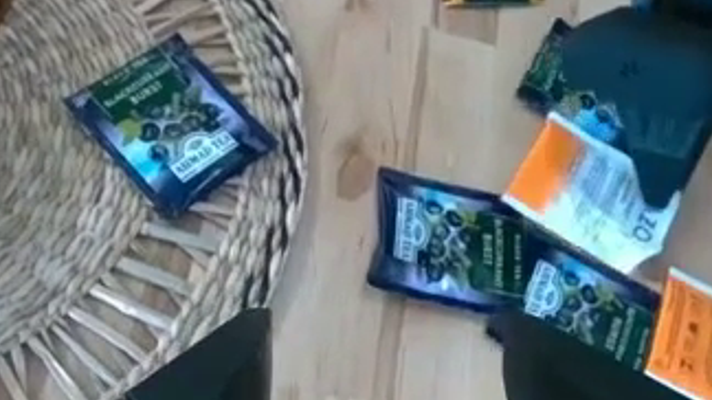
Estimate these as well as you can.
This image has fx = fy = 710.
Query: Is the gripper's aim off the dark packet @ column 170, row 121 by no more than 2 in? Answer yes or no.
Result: No.
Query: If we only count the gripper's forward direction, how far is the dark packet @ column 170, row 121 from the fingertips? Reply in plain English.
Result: Projected onto the approach axis, the distance from the fingertips to the dark packet @ column 170, row 121 comes to 8.9 in.
